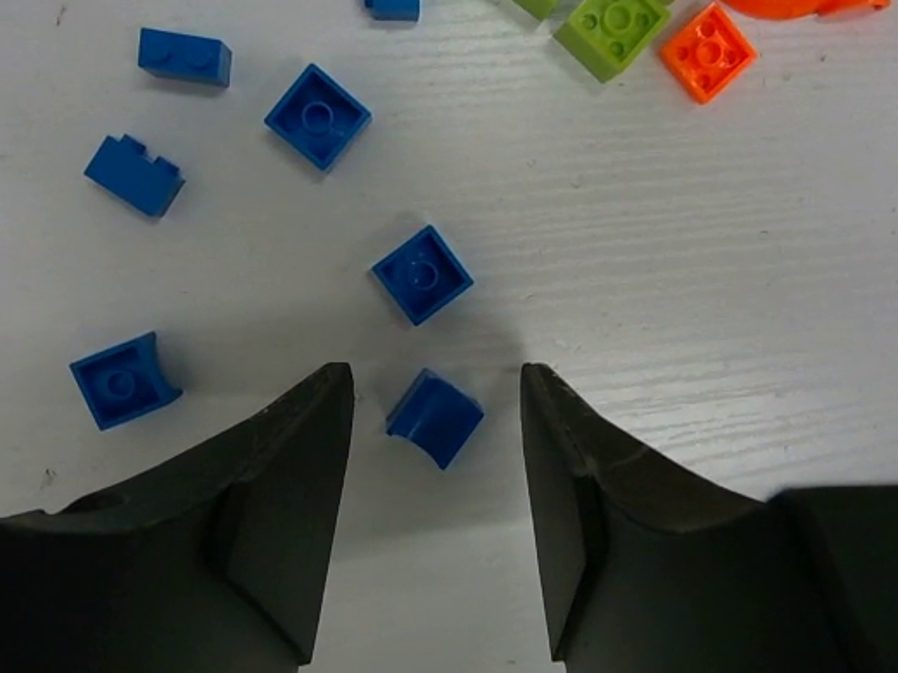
Question: From the camera's view, would pushing the small blue brick located at (125,387) on its right side make it slide toward the lime green lego located at (619,18)?
Answer: no

Question: Sweeping your gaze from the left side of the picture, which of the small orange brick located at (707,52) or the small blue brick located at (125,387) would you notice later?
Answer: the small orange brick

Question: From which side should air be blown at the small orange brick located at (707,52) to move it toward the photo's middle, left or right?
Answer: right

Question: To centre the lime green lego located at (619,18) by trimming the frame, which side should I trim, left or right?
Answer: left

